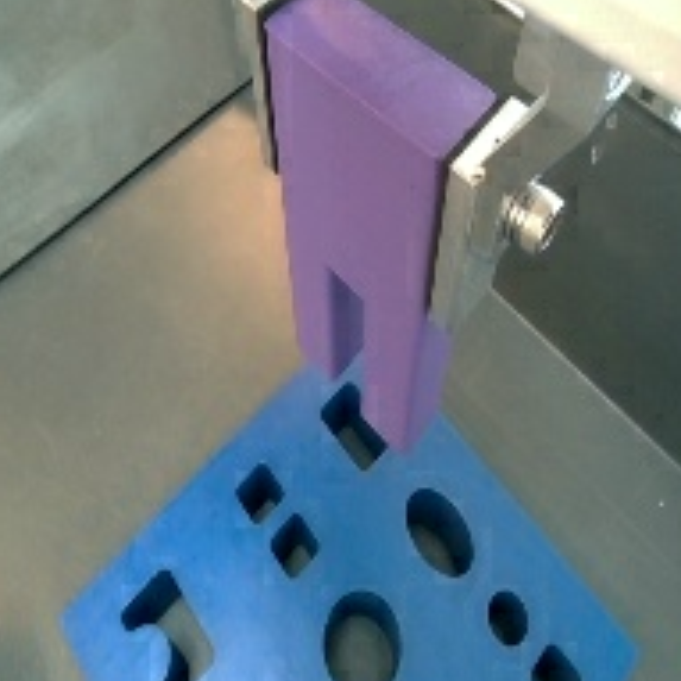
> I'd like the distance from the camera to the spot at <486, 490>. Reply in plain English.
Depth: 34.4 centimeters.
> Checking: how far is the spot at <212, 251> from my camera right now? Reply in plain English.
That's 48.1 centimeters.
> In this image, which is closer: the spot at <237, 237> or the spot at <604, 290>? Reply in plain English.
The spot at <604, 290>, by the look of it.
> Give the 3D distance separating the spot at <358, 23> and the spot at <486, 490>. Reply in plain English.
They're about 26.6 centimeters apart.
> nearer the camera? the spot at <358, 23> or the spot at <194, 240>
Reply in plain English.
The spot at <358, 23>, by the look of it.
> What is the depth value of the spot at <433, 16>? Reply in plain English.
I'd say 37.6 centimeters.
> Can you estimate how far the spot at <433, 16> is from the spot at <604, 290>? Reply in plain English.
Roughly 18.6 centimeters.
